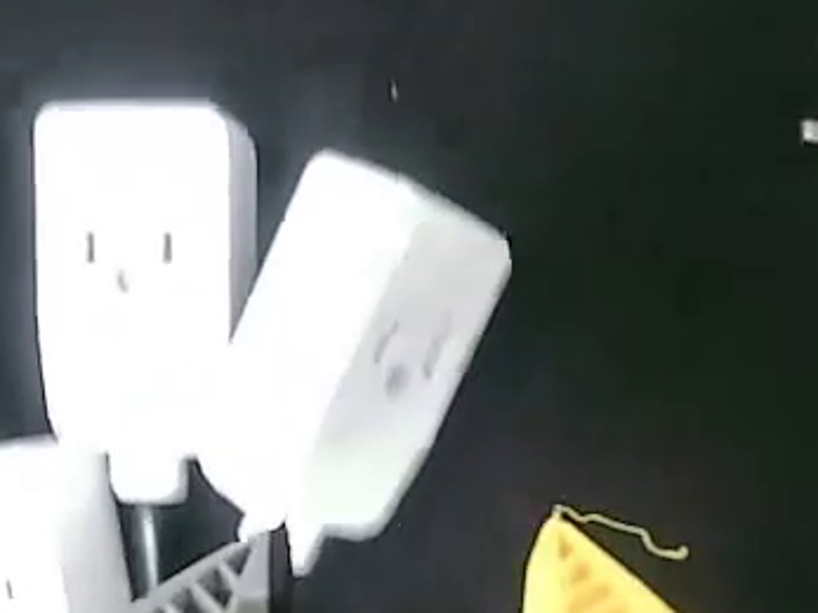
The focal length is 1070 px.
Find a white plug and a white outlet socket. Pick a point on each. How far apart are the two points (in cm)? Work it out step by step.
White plug: pixel (142, 185), depth ≈ 15.4 cm
White outlet socket: pixel (27, 522), depth ≈ 15.6 cm
Difference in the image plane ≈ 5.1 cm
Depth difference = 15.6 - 15.4 = 0.2 cm
Total distance = √(difference in the image plane² + depth difference²) = √(5.1² + 0.2²) = 5.1 cm
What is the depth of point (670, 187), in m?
0.162
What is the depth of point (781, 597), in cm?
16.4
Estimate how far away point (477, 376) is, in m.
0.168
